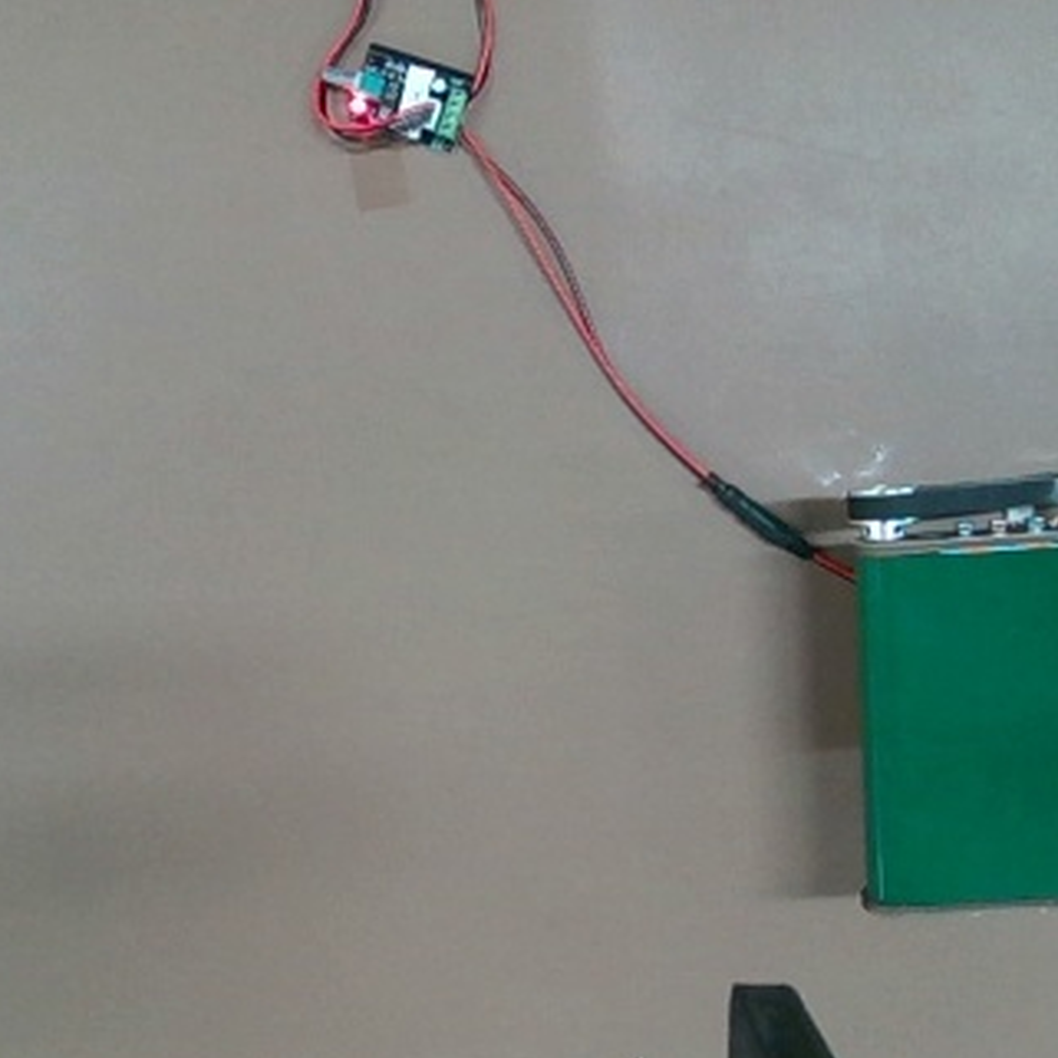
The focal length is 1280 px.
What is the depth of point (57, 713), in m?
0.608
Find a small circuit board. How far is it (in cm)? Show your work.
Location: (426, 93)
Edges: (360, 82), (464, 114)
Size in the image = √((464 − 360)² + (114 − 82)²) = 109 px
Physical size ≈ 4.8 cm
Distance from the camera = focal length × physical size ÷ size in the image = 1280 × 4.8 ÷ 109 = 56.4 cm
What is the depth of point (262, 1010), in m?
0.621
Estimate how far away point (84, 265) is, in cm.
58.3
